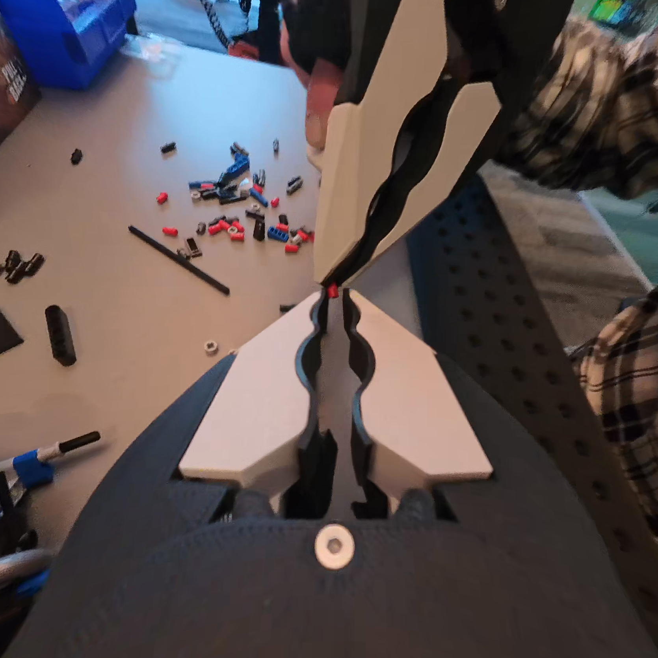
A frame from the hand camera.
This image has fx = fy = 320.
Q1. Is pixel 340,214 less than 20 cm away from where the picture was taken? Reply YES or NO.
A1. YES

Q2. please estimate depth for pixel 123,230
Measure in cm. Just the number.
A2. 24.1

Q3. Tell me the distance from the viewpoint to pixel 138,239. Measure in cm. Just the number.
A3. 23.9

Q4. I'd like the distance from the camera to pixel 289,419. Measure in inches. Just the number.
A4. 2.9

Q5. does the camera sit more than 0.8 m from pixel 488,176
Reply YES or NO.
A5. YES

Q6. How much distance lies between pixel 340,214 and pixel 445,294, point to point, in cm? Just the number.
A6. 13.9

